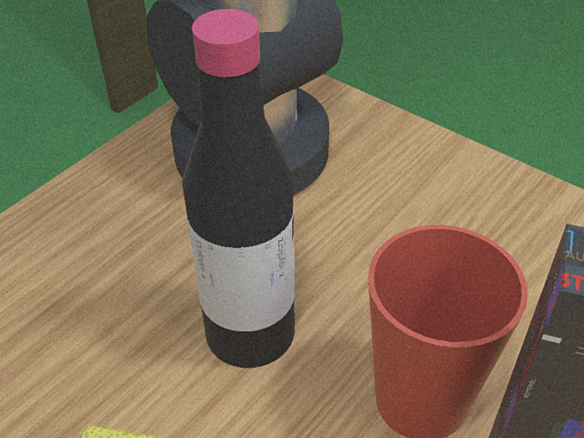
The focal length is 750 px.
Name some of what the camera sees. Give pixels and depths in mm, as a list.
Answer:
- bottle (239, 200): 379 mm

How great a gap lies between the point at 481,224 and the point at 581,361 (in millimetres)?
266

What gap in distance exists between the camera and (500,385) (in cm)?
47.1

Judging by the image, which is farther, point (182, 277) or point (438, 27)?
point (438, 27)

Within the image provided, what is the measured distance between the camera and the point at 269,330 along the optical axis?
1.507 feet

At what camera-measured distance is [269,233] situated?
399 mm

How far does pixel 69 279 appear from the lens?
0.54 m

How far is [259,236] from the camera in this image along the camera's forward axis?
1.303 feet

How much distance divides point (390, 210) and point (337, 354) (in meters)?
0.14

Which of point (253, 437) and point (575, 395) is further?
point (253, 437)

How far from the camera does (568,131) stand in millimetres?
2118

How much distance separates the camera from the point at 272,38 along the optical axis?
50.7 cm

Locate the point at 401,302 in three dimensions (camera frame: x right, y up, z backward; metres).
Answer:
(0.064, -0.049, -0.439)

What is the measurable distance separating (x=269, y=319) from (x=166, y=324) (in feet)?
0.30

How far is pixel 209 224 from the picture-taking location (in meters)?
0.39

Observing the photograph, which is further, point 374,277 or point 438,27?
point 438,27

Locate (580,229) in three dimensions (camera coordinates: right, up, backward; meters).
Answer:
(0.118, -0.004, -0.307)

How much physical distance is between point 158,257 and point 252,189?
193 millimetres
